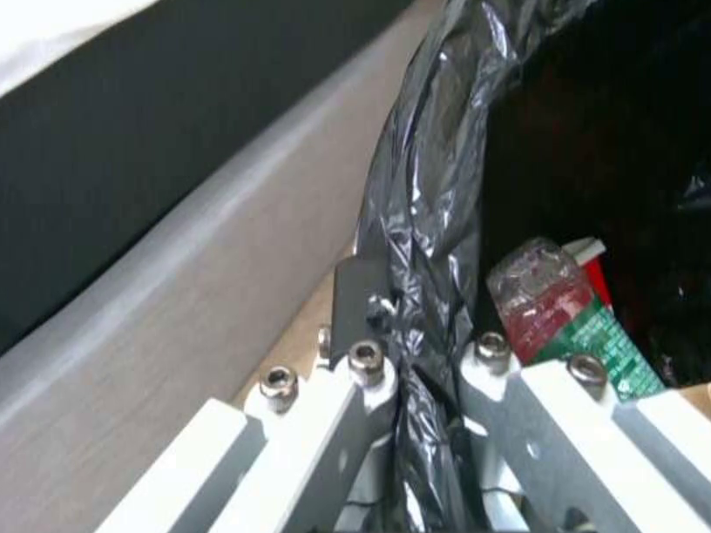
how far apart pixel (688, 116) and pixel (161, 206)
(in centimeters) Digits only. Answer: 37.7
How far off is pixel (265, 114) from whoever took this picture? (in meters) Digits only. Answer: 0.427
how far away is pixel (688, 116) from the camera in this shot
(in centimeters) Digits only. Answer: 19.6
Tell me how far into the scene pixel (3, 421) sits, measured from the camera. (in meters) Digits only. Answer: 0.312
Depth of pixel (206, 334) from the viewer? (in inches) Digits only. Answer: 17.5
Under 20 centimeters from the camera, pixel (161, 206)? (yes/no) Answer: No.
